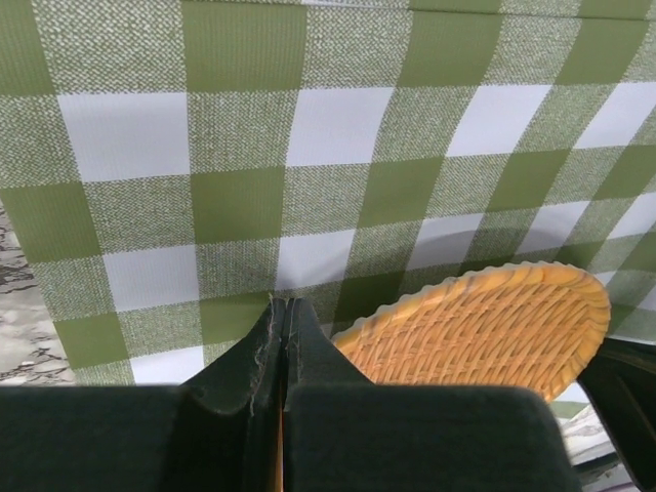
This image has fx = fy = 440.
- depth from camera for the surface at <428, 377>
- 19.5 cm.
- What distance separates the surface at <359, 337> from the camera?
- 14.5 cm.
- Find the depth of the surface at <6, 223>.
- 10.6 cm.
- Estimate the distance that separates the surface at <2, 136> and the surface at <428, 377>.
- 17.4 cm.
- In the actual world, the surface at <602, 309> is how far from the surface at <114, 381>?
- 19.8 cm.
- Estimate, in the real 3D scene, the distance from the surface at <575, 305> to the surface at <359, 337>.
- 10.1 cm.
